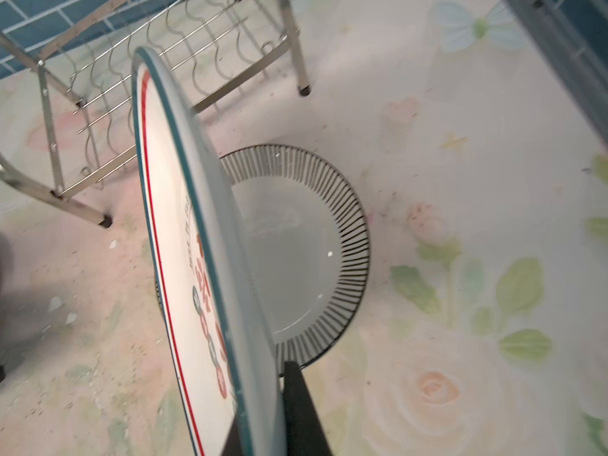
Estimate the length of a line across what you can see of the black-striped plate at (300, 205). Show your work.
Physical span ~ 17.7 cm
Opposite edges: (281, 144), (334, 342)
Apparent span = sqrt((334 - 281)**2 + (342 - 144)**2) = 205 px
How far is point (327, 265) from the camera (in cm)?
26.7
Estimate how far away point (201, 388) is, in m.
0.18
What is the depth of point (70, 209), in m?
0.34
